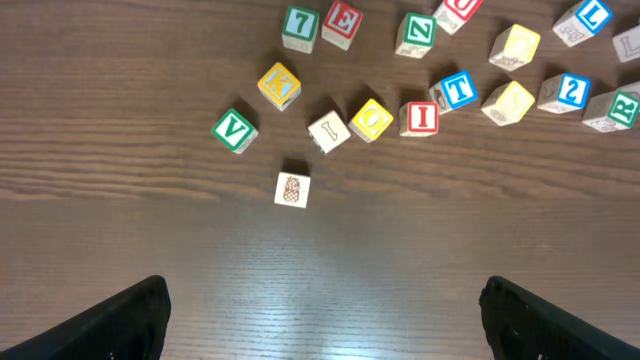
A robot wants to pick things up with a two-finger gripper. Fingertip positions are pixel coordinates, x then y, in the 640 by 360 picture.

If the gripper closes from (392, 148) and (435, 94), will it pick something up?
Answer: No

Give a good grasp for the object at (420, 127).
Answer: [[412, 156], [415, 86]]

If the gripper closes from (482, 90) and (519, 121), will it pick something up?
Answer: Yes

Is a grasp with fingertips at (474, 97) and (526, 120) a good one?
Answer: Yes

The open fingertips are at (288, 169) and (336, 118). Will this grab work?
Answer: No

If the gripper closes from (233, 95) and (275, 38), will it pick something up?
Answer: No

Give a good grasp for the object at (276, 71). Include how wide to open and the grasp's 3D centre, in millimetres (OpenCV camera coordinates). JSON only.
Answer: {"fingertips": [[261, 72], [299, 109]], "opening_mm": 53, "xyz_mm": [-42, -90, 327]}

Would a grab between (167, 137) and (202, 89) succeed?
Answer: No

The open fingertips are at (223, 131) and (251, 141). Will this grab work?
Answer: No

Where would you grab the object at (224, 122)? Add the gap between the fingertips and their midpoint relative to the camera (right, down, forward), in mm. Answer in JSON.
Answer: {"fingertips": [[217, 115], [257, 151]], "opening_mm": 53, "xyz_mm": [-84, -46, 325]}

